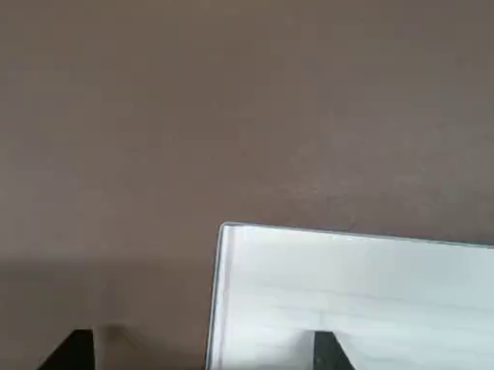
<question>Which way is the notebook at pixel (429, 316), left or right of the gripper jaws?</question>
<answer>right</answer>
